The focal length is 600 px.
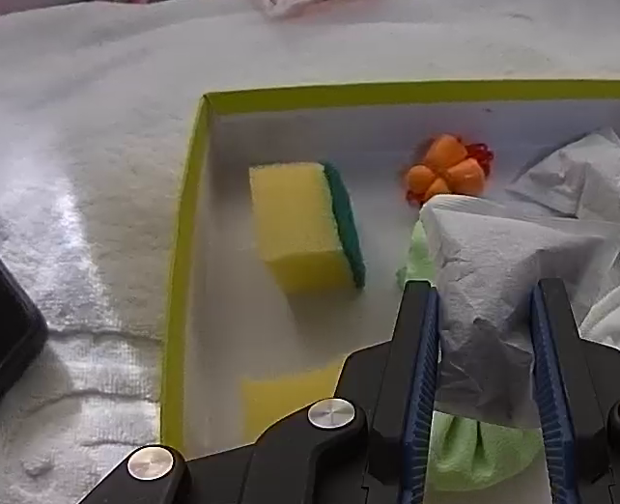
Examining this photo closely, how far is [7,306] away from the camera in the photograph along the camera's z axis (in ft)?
0.620

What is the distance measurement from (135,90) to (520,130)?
0.170 meters

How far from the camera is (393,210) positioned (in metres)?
0.212

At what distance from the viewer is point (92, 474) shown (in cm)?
16.9

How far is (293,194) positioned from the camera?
18.1cm

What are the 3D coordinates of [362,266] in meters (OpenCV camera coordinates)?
(0.016, 0.005, 0.186)

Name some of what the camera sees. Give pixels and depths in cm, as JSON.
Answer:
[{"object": "crumpled grey-white cloth", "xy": [492, 252], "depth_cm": 11.9}, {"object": "yellow sponge", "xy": [303, 228], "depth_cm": 17.5}, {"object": "yellow-green tray", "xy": [183, 262], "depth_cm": 17.4}]

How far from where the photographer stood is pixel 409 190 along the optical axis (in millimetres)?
212

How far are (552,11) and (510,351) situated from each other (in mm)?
265

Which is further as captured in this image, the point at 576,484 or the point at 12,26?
the point at 12,26

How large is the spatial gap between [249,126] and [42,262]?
0.310 ft

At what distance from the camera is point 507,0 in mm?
307

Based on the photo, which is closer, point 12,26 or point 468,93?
point 468,93

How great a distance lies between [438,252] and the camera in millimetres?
129

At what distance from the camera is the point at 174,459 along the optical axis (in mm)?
81

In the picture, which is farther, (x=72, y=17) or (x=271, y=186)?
(x=72, y=17)

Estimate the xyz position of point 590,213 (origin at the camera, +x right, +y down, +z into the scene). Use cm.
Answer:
(9.7, -1.2, 19.1)

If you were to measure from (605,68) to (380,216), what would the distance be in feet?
0.504
